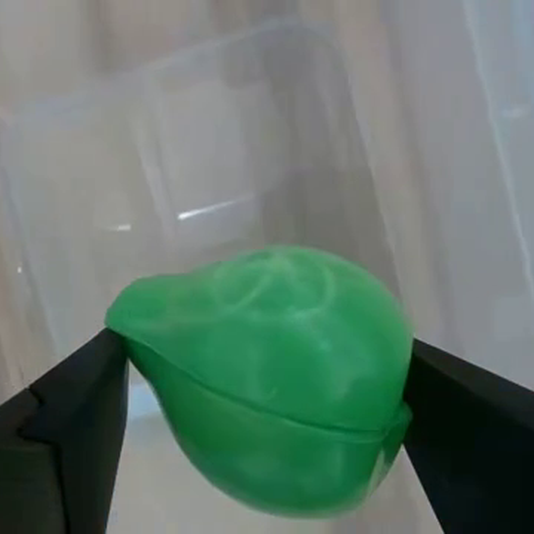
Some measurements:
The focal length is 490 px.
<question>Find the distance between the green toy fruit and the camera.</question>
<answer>7.8 cm.</answer>
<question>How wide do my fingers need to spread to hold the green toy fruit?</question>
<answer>4.6 cm.</answer>
